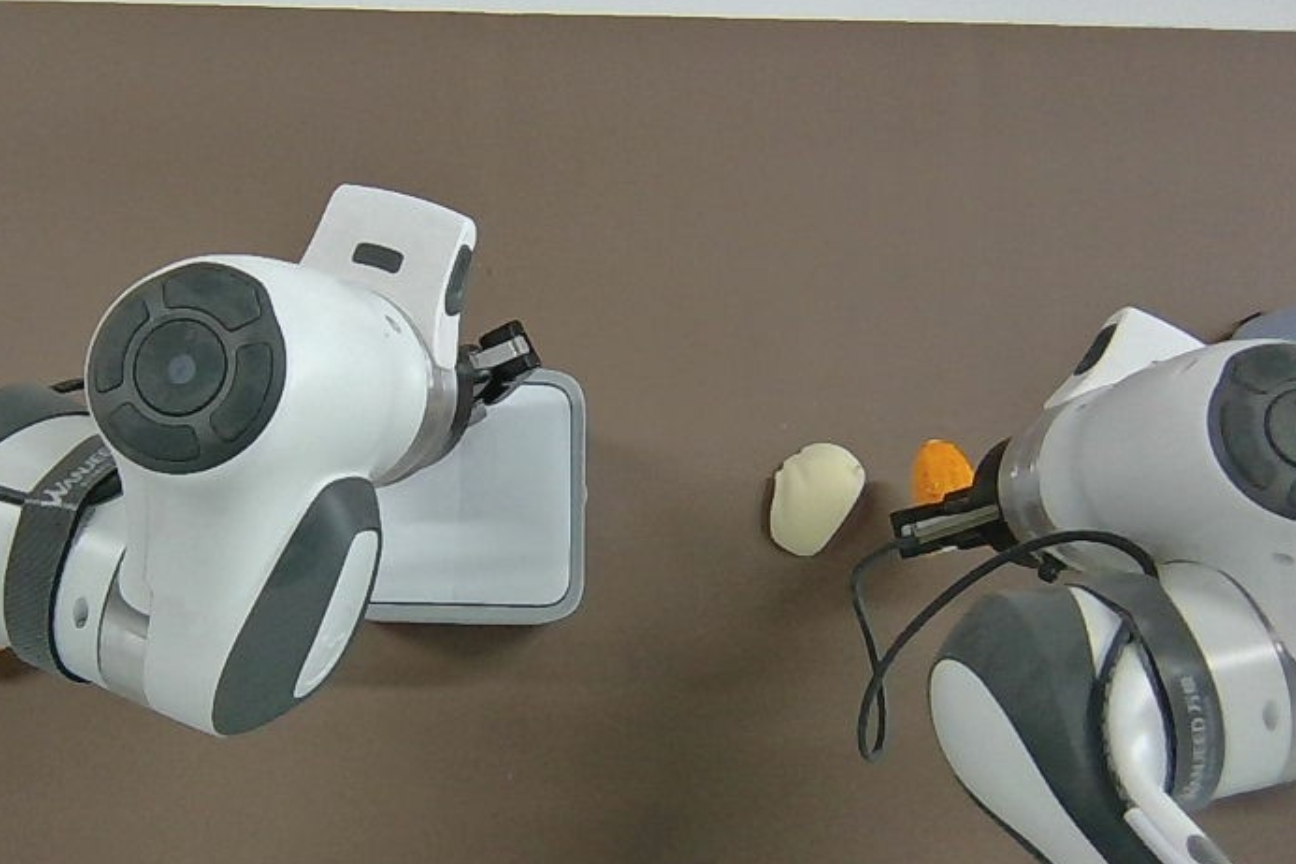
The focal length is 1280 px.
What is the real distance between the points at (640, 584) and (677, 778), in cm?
13.3
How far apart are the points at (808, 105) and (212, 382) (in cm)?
65.5
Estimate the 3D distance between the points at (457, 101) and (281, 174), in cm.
13.7
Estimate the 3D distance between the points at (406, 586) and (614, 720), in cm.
19.5
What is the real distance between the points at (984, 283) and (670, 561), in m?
0.298
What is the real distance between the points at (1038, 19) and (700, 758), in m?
0.590
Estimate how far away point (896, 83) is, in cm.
92.8
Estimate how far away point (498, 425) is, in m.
0.766
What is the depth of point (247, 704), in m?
0.472
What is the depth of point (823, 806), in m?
0.858
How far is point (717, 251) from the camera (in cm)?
90.4
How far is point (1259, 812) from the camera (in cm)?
85.7
